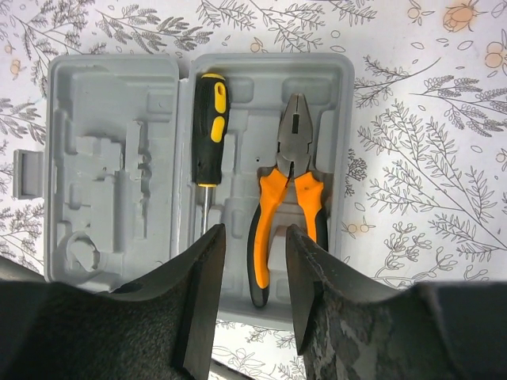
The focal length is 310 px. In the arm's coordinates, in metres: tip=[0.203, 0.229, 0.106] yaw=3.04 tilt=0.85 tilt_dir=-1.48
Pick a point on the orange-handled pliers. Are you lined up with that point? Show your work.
Orange-handled pliers: pixel (296, 130)
Spot straight below the gripper: (282, 212)
Error right in the image: about 0.013 m
Error up in the image: about 0.061 m
Image right, in the arm's axes = (cos(yaw), sin(yaw)) = (cos(3.04), sin(3.04)) = (-0.995, 0.101)
Image up, in the arm's axes = (-sin(yaw), cos(yaw)) = (-0.101, -0.995)
Move = error right * image right + error up * image up = 0.013 * (-0.995, 0.101) + 0.061 * (-0.101, -0.995) = (-0.019, -0.059) m
Goal = tip + move = (0.203, 0.229) + (-0.019, -0.059) = (0.184, 0.170) m
Distance to move = sqrt((-0.019)^2 + (-0.059)^2) = 0.062 m
Lined up (within 0.02 m)? 0.062 >= 0.02, so no
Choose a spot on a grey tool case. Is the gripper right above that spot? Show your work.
Grey tool case: pixel (112, 177)
Spot straight below the gripper: (282, 212)
Error right in the image: about -0.141 m
Error up in the image: about 0.028 m
Image right, in the arm's axes = (cos(yaw), sin(yaw)) = (cos(3.04), sin(3.04)) = (-0.995, 0.101)
Image up, in the arm's axes = (-sin(yaw), cos(yaw)) = (-0.101, -0.995)
Move = error right * image right + error up * image up = -0.141 * (-0.995, 0.101) + 0.028 * (-0.101, -0.995) = (0.137, -0.042) m
Goal = tip + move = (0.203, 0.229) + (0.137, -0.042) = (0.340, 0.187) m
Distance to move = sqrt(0.137^2 + (-0.042)^2) = 0.143 m
Lined up (within 0.02 m)? 0.143 >= 0.02, so no
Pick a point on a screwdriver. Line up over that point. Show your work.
Screwdriver: pixel (211, 106)
Spot straight below the gripper: (282, 212)
Error right in the image: about -0.047 m
Error up in the image: about 0.079 m
Image right, in the arm's axes = (cos(yaw), sin(yaw)) = (cos(3.04), sin(3.04)) = (-0.995, 0.101)
Image up, in the arm's axes = (-sin(yaw), cos(yaw)) = (-0.101, -0.995)
Move = error right * image right + error up * image up = -0.047 * (-0.995, 0.101) + 0.079 * (-0.101, -0.995) = (0.039, -0.083) m
Goal = tip + move = (0.203, 0.229) + (0.039, -0.083) = (0.242, 0.146) m
Distance to move = sqrt(0.039^2 + (-0.083)^2) = 0.092 m
Lined up already (within 0.02 m)? 0.092 >= 0.02, so no
